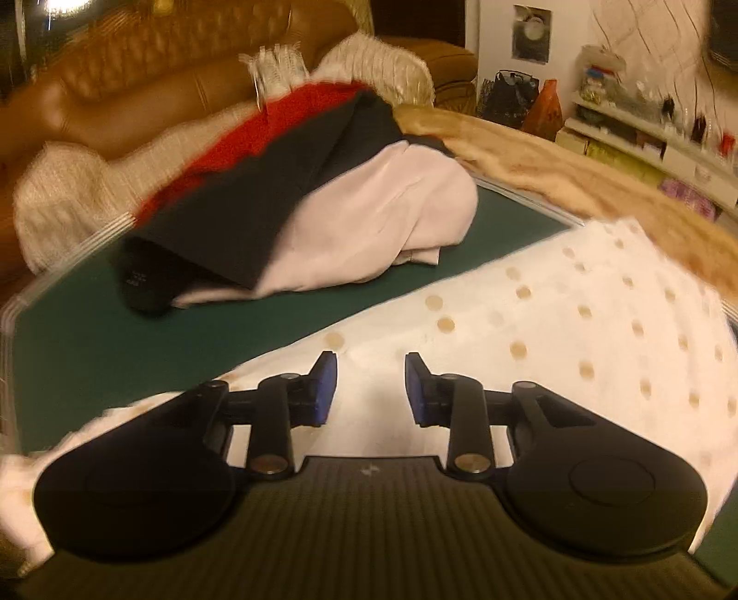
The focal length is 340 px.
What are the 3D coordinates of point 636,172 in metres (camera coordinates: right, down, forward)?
(1.338, -0.601, 1.264)

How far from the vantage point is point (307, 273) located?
0.269 metres

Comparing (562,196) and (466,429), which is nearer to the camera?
(466,429)

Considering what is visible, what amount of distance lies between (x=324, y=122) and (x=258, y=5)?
149.8cm

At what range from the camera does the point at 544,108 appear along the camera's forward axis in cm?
153.6

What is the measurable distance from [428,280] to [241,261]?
14.8 centimetres

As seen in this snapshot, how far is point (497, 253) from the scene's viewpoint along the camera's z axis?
300mm

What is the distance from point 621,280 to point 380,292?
0.228 metres

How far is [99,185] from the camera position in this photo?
0.719m

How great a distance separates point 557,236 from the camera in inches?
11.98

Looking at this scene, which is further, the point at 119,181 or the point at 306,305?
the point at 119,181

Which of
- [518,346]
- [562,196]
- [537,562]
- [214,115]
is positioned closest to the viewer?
[537,562]

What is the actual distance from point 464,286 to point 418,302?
40mm

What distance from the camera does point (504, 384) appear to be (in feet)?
0.654

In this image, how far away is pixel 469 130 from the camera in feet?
1.852

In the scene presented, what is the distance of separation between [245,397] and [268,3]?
5.841 feet

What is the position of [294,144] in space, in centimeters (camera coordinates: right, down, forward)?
(-6.5, -12.8, 27.6)

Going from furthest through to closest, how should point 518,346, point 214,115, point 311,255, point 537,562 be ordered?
point 214,115
point 311,255
point 518,346
point 537,562

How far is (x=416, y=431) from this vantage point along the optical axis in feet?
0.604

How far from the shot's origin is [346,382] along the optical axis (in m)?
0.213

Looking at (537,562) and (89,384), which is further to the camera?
(89,384)

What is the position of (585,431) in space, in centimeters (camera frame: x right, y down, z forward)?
(4.9, 3.1, 6.3)

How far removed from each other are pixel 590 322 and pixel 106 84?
1.575 meters
